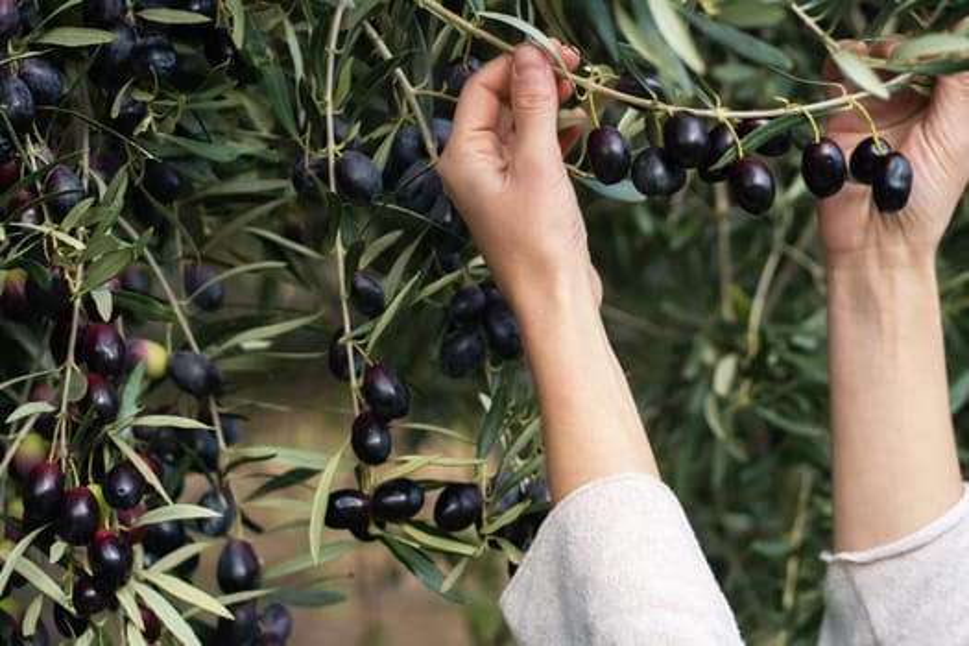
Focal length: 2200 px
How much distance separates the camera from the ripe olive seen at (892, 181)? Depth: 882 mm.
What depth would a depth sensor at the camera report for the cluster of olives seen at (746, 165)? Close to 857 mm.
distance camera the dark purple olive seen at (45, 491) Looks like 824 mm.
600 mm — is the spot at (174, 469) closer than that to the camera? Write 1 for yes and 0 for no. 0
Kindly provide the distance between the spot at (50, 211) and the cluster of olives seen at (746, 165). Around 269 mm, point to point.
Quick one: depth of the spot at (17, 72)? The depth is 825 mm.
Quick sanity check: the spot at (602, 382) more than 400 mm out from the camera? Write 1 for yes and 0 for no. 1
